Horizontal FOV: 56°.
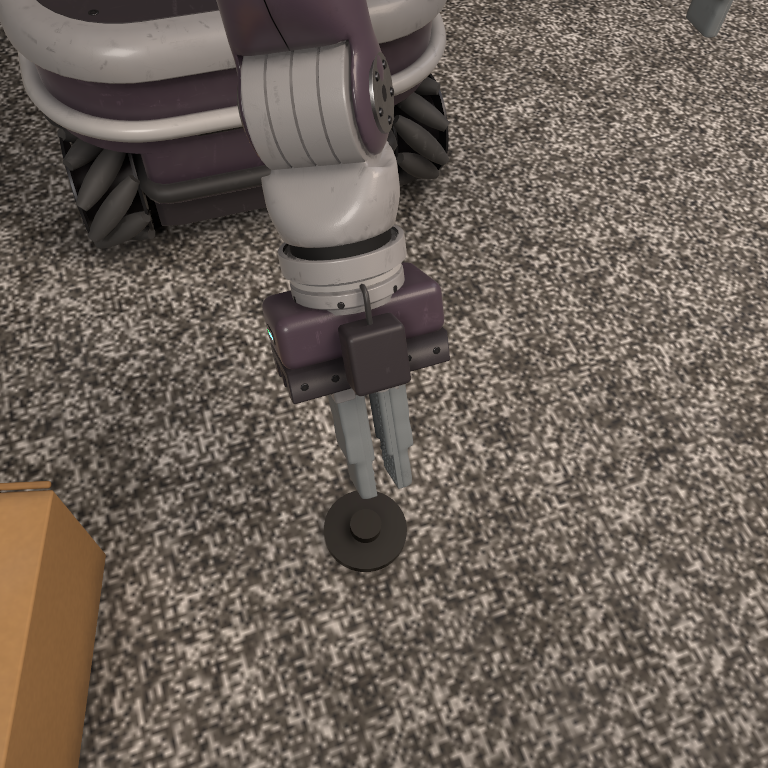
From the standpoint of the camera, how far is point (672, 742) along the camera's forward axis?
0.538 meters

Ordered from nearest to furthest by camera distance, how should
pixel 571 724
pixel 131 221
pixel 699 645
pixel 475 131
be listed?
pixel 571 724, pixel 699 645, pixel 131 221, pixel 475 131

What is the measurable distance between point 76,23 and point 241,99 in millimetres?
320

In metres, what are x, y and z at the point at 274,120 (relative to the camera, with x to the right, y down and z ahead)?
(-0.051, -0.123, 0.338)

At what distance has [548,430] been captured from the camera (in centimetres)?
67.5

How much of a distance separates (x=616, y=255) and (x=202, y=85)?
0.463 m

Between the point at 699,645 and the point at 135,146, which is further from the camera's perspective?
the point at 135,146

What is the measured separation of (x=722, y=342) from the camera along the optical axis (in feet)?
2.430

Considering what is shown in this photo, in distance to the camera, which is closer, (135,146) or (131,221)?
(135,146)

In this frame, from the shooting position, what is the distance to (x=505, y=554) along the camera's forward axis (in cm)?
60.9

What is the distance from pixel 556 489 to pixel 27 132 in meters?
0.727

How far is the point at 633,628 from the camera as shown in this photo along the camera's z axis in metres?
0.582

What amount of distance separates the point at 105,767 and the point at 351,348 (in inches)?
14.48

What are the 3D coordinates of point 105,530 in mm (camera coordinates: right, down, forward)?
(-232, 122, 603)

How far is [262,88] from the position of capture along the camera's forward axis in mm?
334

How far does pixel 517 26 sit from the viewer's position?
1.023m

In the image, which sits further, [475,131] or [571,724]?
[475,131]

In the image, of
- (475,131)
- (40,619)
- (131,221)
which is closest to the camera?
(40,619)

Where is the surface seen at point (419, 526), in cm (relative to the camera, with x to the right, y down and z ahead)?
(3.0, 12.2, 61.9)

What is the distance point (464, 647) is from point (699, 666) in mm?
185

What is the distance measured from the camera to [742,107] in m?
0.950

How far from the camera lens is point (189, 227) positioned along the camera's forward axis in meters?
0.788

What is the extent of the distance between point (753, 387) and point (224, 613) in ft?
1.772
